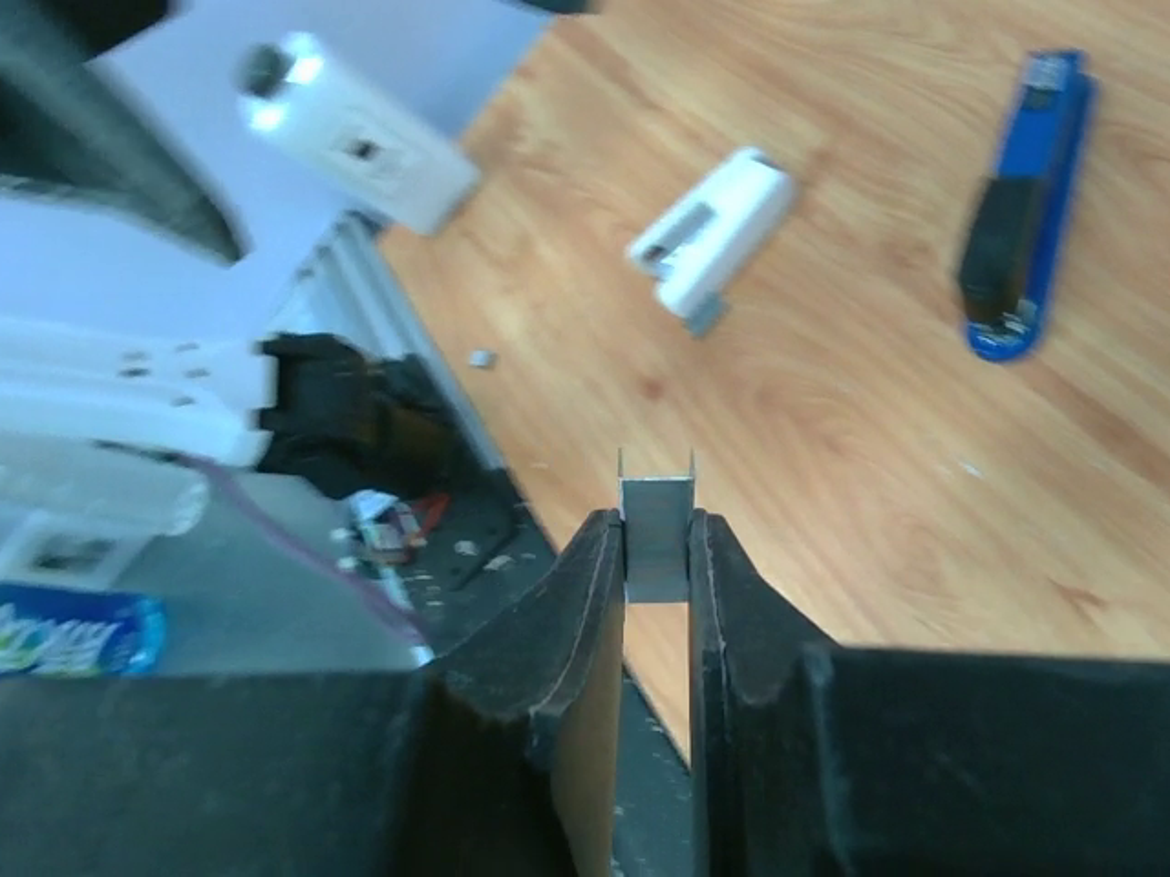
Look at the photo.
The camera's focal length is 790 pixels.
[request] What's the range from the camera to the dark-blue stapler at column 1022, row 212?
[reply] 34.2 centimeters
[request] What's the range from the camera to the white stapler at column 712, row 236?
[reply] 46.8 centimeters
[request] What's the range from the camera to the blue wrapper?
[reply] 61.9 centimeters
